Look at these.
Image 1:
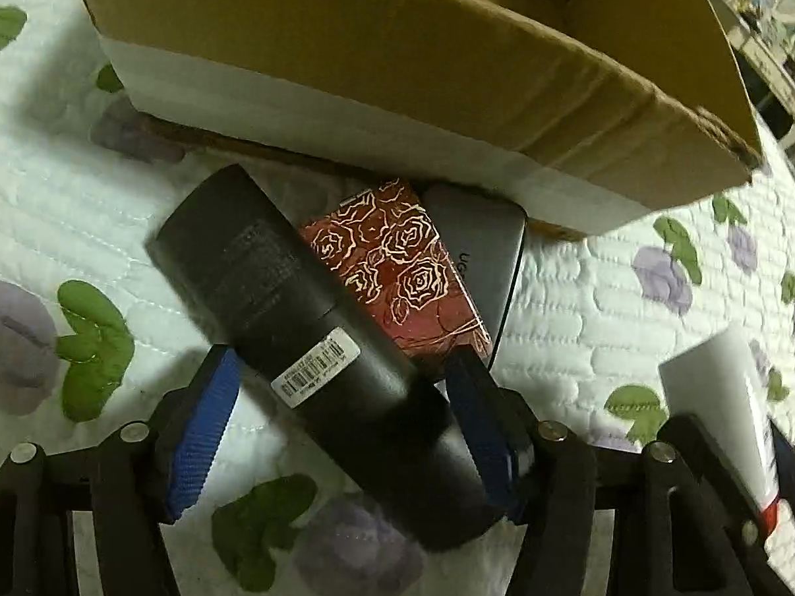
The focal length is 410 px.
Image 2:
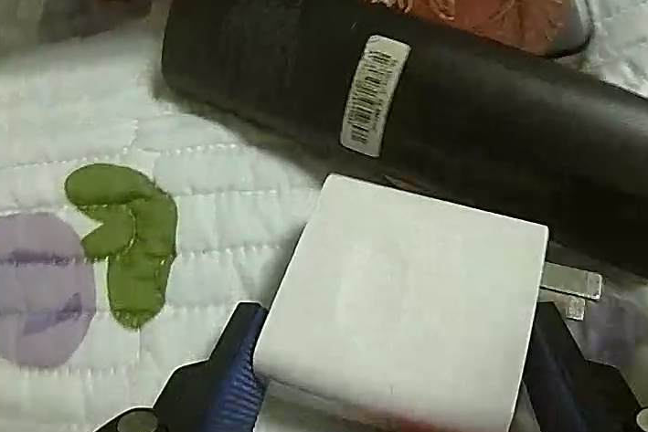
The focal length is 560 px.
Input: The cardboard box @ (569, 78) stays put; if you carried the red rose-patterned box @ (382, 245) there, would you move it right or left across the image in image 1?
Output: right
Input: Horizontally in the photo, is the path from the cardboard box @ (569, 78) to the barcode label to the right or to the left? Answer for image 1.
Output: left
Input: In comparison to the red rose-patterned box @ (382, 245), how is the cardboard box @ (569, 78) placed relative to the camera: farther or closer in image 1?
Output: closer
